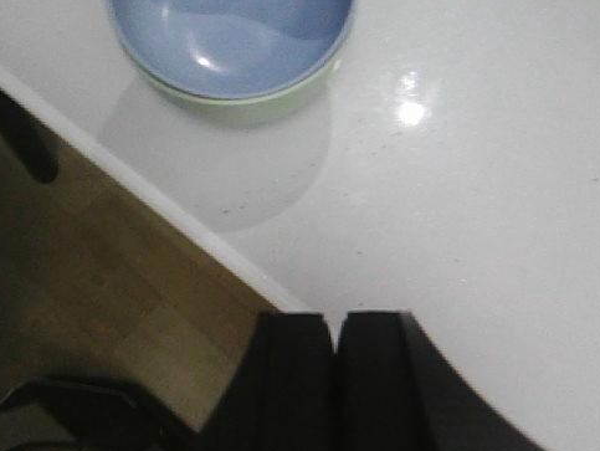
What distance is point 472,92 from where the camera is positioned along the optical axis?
382 millimetres

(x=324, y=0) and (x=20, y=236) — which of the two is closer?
(x=324, y=0)

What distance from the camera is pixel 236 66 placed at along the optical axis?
1.229ft

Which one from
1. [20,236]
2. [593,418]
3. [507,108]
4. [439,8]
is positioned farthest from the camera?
[20,236]

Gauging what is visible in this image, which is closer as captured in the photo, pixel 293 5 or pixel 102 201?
pixel 293 5

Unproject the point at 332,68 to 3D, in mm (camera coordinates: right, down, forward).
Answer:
(18, -86, 331)

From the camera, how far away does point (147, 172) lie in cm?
36.6

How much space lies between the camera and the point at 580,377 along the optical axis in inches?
12.42

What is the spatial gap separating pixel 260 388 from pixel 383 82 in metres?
0.324

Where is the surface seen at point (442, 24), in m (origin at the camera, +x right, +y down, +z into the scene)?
(0.096, -0.136, 0.404)

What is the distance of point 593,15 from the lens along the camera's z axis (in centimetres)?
40.5

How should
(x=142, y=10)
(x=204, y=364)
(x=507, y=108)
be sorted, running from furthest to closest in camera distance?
(x=204, y=364)
(x=507, y=108)
(x=142, y=10)

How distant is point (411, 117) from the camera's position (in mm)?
376

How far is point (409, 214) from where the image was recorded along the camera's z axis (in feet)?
1.153

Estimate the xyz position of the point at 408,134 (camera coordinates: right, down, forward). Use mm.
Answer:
(66, -56, 371)

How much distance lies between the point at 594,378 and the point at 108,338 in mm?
957

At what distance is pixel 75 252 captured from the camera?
3.904 ft

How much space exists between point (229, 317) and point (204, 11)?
0.814m

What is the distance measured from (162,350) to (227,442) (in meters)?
1.081

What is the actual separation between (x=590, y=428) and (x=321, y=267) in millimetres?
157

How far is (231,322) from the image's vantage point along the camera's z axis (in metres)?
1.128

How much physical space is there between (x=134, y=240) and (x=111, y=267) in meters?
0.066
